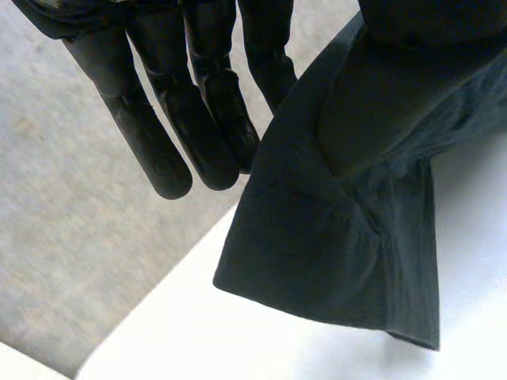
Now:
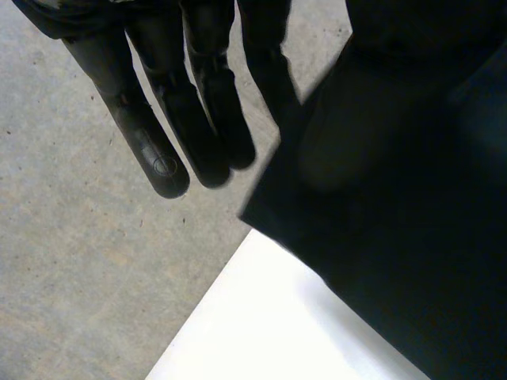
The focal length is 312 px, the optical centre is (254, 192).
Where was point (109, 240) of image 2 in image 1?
[104, 229]
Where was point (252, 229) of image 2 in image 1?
[207, 235]
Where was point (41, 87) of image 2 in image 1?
[75, 110]
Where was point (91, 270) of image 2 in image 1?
[85, 250]
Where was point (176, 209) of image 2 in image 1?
[157, 213]
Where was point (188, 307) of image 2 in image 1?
[152, 285]
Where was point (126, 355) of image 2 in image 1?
[99, 315]
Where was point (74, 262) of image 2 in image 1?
[74, 242]
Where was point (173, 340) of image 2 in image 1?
[138, 307]
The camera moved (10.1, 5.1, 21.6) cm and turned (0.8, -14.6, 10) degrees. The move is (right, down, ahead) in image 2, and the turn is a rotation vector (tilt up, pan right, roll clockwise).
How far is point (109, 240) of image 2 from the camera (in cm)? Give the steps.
In image 1: (104, 229)
Lens distortion: small
With the camera's turn undone = (104, 229) rotated by (-0.8, 14.6, -10) degrees = (200, 247)
Disparity in x = 200 − 109 = 91 px
Pixels from centre = 200 − 254 = -54 px
Depth = (focal length × move right − pixels from centre × move ahead) / disparity = (312 × 10.1 − (-54) × 21.6) / 91 = (3151.2 − (-1166.4)) / 91 = 4317.6 / 91 = 47.4 cm
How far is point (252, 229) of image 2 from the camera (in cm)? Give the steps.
In image 1: (207, 235)
Lens distortion: small
With the camera's turn undone = (207, 235) rotated by (-0.8, 14.6, -10) degrees = (295, 240)
Disparity in x = 295 − 252 = 43 px
Pixels from centre = 295 − 254 = 41 px
Depth = (focal length × move right − pixels from centre × move ahead) / disparity = (312 × 10.1 − 41 × 21.6) / 43 = (3151.2 − 885.6) / 43 = 2265.6 / 43 = 52.7 cm
